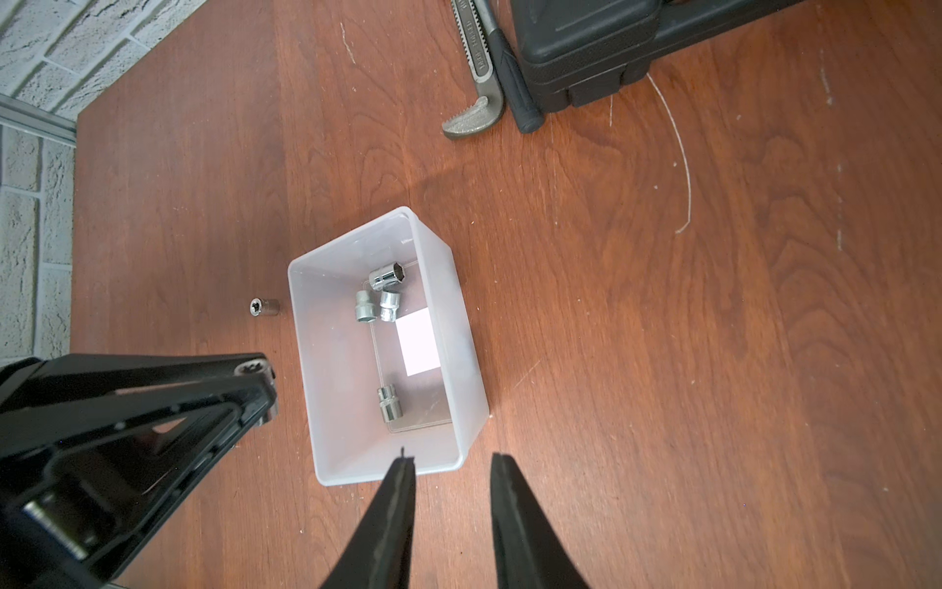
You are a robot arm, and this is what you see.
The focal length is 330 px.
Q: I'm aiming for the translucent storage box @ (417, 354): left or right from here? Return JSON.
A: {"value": "left"}
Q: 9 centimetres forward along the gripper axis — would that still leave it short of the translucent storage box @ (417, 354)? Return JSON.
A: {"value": true}
